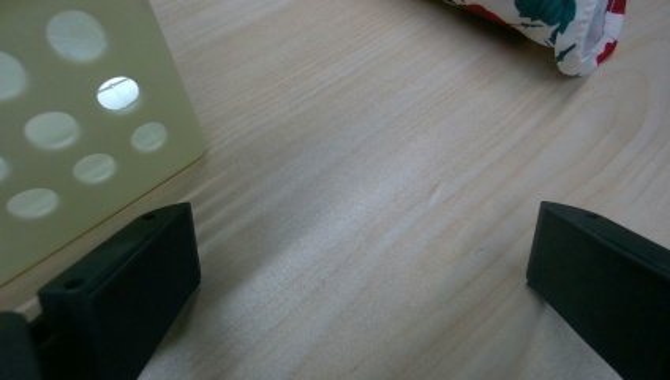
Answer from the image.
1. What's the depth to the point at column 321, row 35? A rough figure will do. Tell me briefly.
In camera coordinates, the point at column 321, row 35 has a depth of 0.15 m.
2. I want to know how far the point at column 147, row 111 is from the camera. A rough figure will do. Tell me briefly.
The range from the camera to the point at column 147, row 111 is 0.09 m.
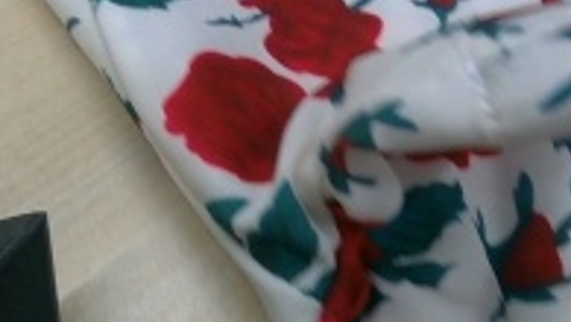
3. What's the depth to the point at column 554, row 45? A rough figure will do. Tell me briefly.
In camera coordinates, the point at column 554, row 45 has a depth of 0.07 m.
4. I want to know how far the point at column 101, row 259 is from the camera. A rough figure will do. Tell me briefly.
The range from the camera to the point at column 101, row 259 is 0.11 m.
